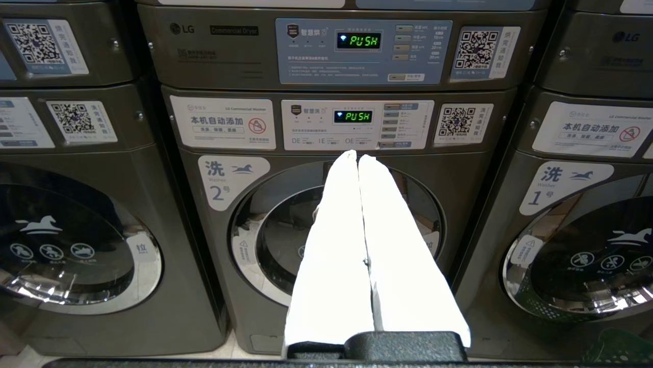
Input: Of the two, the spot at [630, 187] and the spot at [22, 34], which one is farther back?
Options: the spot at [22, 34] | the spot at [630, 187]
Output: the spot at [630, 187]
Input: At what distance from the camera does the spot at [149, 321] appear?
Options: 2748 mm | 4484 mm | 1684 mm | 1032 mm
Output: 1032 mm
Input: Which object has the greater depth, the spot at [54, 286] or the spot at [401, 41]?
Options: the spot at [401, 41] | the spot at [54, 286]
Output: the spot at [54, 286]
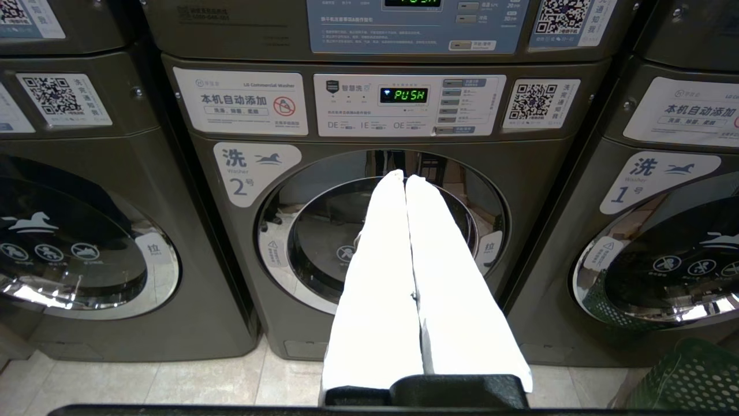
Input: Of the two, the spot at [662, 237] and the spot at [455, 143], which one is farther back?
Options: the spot at [662, 237] | the spot at [455, 143]
Output: the spot at [662, 237]
Input: At what distance from the camera does the spot at [313, 21] appear?
Options: 265 mm | 854 mm | 476 mm
Output: 476 mm
Input: Which object has the greater depth, the spot at [592, 123] or the spot at [605, 36]?
Options: the spot at [592, 123] | the spot at [605, 36]
Output: the spot at [592, 123]
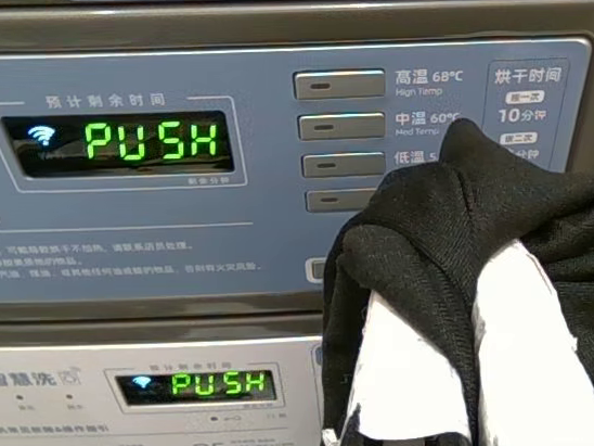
Input: Of the two, the spot at [97, 174] and the spot at [162, 359], which one is farther back?
Options: the spot at [97, 174] | the spot at [162, 359]
Output: the spot at [162, 359]
Input: At what distance from the camera does the spot at [188, 442] appear?
Options: 352 mm | 223 mm
Output: 352 mm
Input: Which object has the greater depth, the spot at [274, 157] or the spot at [243, 379]?
Options: the spot at [243, 379] | the spot at [274, 157]
Output: the spot at [243, 379]
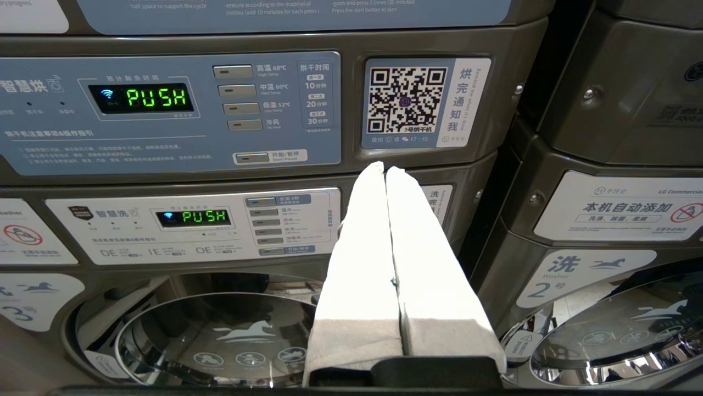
Input: Of the two, the spot at [398, 144] and the spot at [118, 348], which one is farther back?
Options: the spot at [118, 348] | the spot at [398, 144]
Output: the spot at [118, 348]
Input: At what distance from the camera does the spot at [676, 178] appear?
Options: 370 mm | 104 mm | 159 mm | 242 mm
Output: 370 mm
Input: Which object has the greater depth, the spot at [64, 153] or the spot at [112, 70]?
Options: the spot at [112, 70] | the spot at [64, 153]
Output: the spot at [64, 153]
